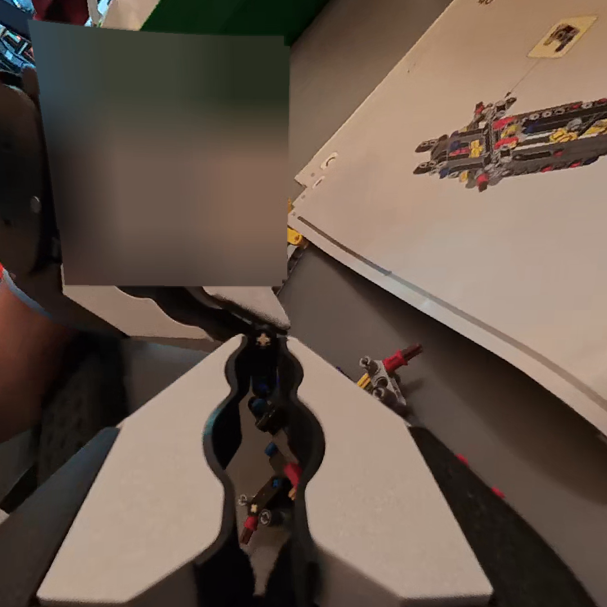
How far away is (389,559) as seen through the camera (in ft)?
0.21

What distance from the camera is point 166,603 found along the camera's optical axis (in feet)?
0.19

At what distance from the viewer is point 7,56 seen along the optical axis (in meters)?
4.33

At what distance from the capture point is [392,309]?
0.747 ft

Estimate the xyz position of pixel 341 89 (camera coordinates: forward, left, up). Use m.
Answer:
(0.363, -0.024, 0.146)

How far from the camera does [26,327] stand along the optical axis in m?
0.36

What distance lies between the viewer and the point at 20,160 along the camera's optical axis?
182 mm

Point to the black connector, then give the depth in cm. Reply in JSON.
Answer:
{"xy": [262, 340], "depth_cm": 14.0}

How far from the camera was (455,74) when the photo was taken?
0.29 m

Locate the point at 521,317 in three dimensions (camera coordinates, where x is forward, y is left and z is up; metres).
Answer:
(0.156, -0.070, -0.007)

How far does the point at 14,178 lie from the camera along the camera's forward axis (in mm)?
185
